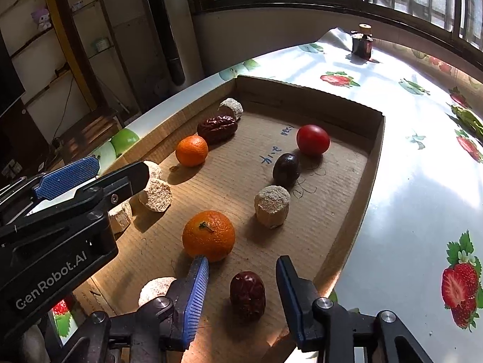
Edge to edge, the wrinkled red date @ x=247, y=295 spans 2.1 centimeters.
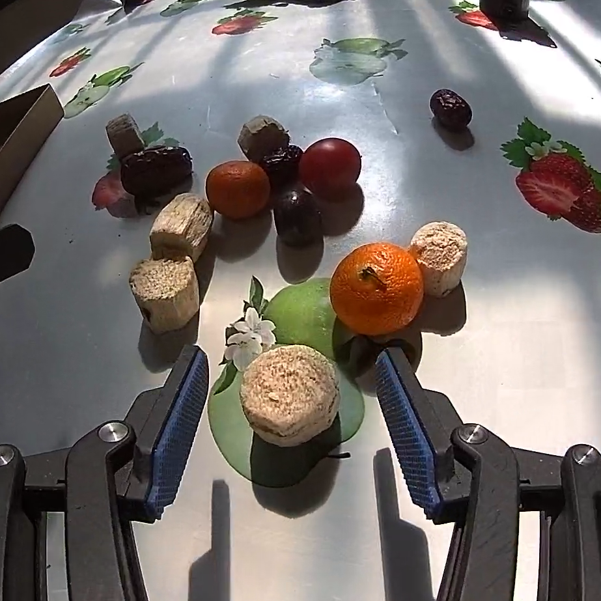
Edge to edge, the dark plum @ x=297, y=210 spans 2.1 centimeters.
